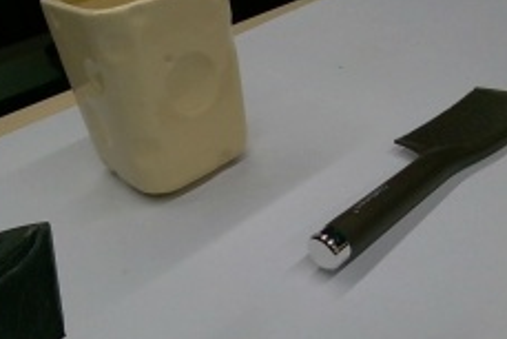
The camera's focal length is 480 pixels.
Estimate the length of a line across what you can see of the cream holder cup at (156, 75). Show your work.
Real span ≈ 9.6 cm
Edges: (78, 102), (234, 50)
Apparent span = √((234 - 78)² + (102 - 50)²) = 164 px
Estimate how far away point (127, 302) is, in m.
0.224
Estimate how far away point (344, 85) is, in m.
0.380
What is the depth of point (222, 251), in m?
0.244
